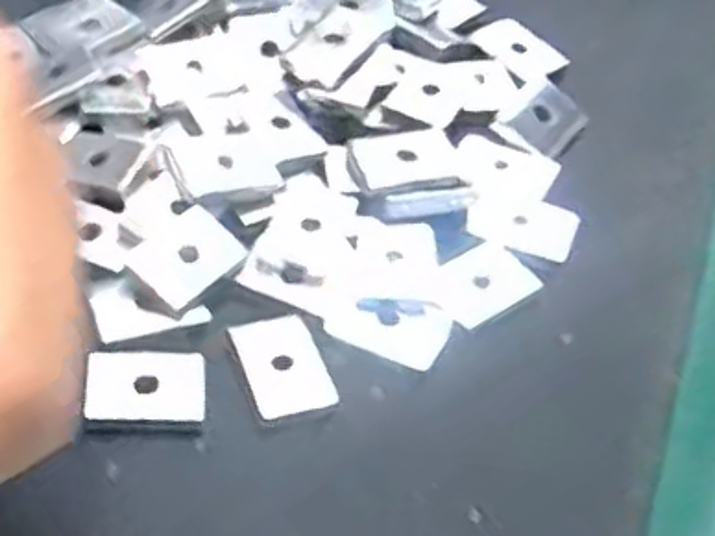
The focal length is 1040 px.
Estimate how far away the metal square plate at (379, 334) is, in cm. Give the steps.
Opposite edges: (325, 315), (439, 357)
True size ≈ 3.1 cm
Apparent size = sqrt((439 - 325)^2 + (357 - 315)^2) = 121 px
Distance = focal length * true size / apparent size = 1040 * 3.1 / 121 = 26.6 cm
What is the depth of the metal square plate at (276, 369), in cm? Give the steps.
Opposite edges: (266, 319), (302, 416)
True size ≈ 2.5 cm
Apparent size = sqrt((302 - 266)^2 + (416 - 319)^2) = 103 px
Distance = focal length * true size / apparent size = 1040 * 2.5 / 103 = 25.2 cm
